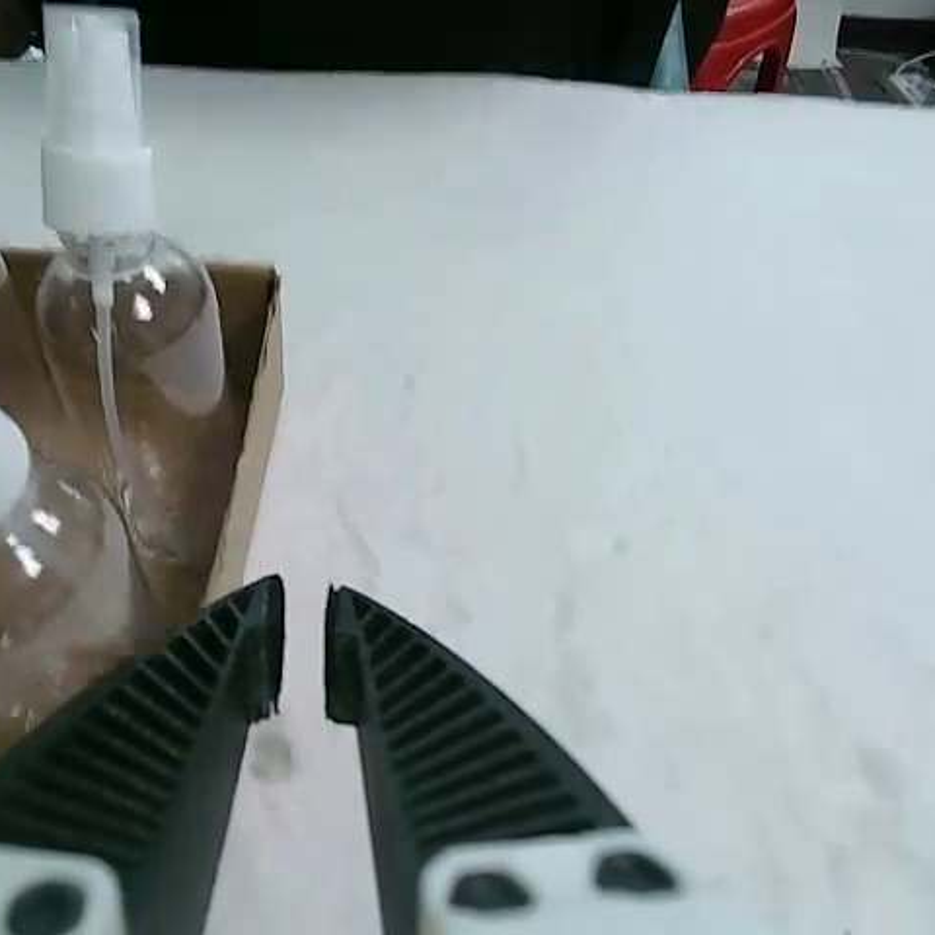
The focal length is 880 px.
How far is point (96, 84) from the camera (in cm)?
17.6
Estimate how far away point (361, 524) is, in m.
0.29
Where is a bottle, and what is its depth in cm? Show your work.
Location: (129, 326)
Edge pixels: (37, 304), (205, 272)
Apparent span = √((205 − 37)² + (304 − 272)²) = 171 px
True span ≈ 4.3 cm
Depth = focal length × true span ÷ apparent span = 880 × 4.3 ÷ 171 = 22.1 cm
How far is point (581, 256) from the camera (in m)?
0.38
